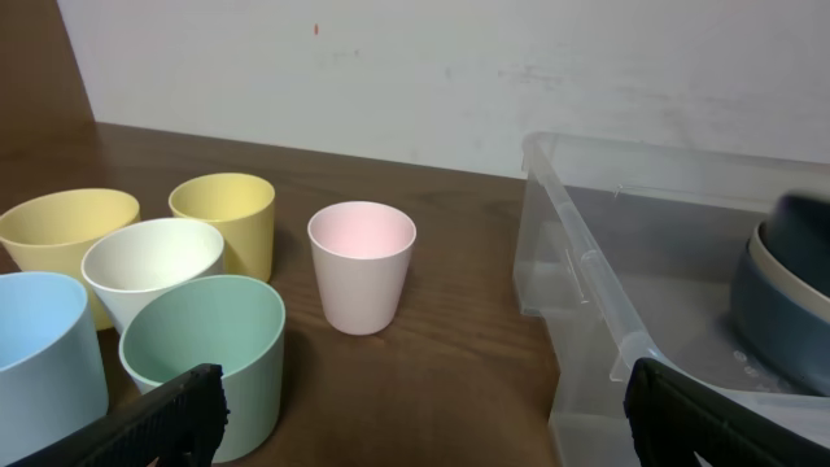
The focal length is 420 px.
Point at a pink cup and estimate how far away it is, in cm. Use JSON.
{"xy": [361, 232], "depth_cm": 34.2}
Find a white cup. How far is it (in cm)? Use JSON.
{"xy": [162, 252], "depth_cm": 29.1}
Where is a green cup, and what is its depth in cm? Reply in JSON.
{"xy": [212, 322], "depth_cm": 25.4}
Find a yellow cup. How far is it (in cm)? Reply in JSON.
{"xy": [53, 226], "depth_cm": 30.3}
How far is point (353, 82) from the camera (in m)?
0.572
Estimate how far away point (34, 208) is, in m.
0.293
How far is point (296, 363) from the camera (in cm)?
30.2
